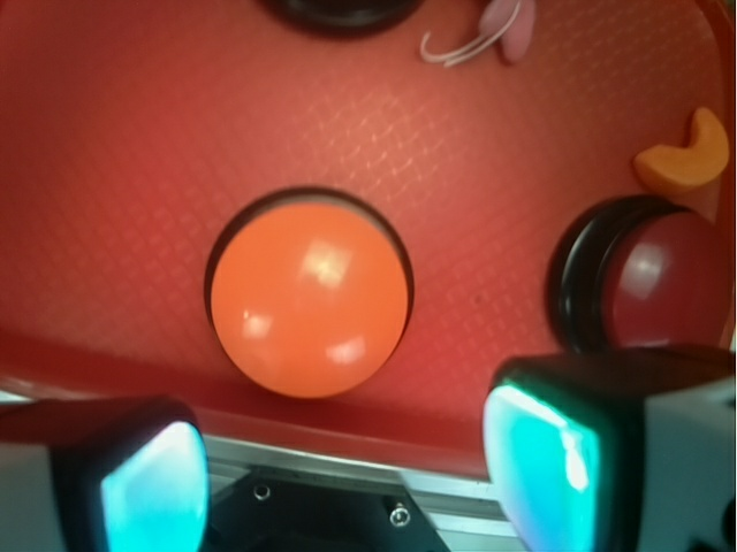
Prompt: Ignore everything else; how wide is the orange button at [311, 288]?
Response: roughly 2.9 inches

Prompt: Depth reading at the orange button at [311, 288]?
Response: Looks like 5.3 inches.

